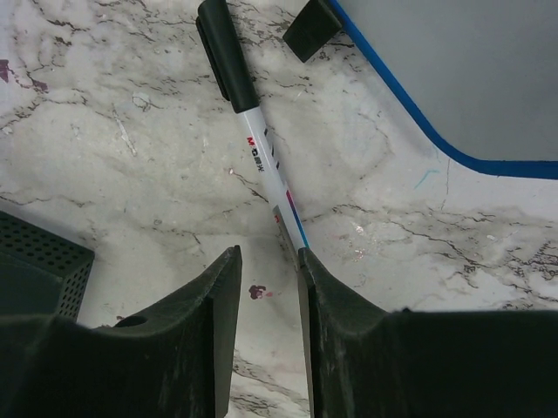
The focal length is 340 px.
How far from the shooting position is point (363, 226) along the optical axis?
15.9cm

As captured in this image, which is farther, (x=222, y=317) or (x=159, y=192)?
(x=159, y=192)

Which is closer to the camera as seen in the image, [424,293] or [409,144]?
[409,144]

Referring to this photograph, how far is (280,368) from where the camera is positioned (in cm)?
19.3

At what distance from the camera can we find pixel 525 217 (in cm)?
15.2

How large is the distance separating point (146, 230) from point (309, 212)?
8.0 centimetres

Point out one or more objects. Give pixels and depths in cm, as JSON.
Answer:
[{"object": "black cap", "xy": [229, 57], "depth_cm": 12.9}]

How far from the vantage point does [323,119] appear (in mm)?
144

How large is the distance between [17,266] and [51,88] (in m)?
0.08

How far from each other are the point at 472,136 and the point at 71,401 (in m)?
0.12

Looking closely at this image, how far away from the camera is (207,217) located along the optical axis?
6.43 inches

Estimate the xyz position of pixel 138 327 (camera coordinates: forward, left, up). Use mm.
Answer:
(67, 28, -23)

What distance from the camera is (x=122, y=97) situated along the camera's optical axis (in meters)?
0.15

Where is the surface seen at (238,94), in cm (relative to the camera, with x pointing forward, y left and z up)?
(13.4, 1.7, 4.6)

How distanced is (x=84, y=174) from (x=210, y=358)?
0.381 feet

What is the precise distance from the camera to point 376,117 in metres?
0.14

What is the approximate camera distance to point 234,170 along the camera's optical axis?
0.507ft
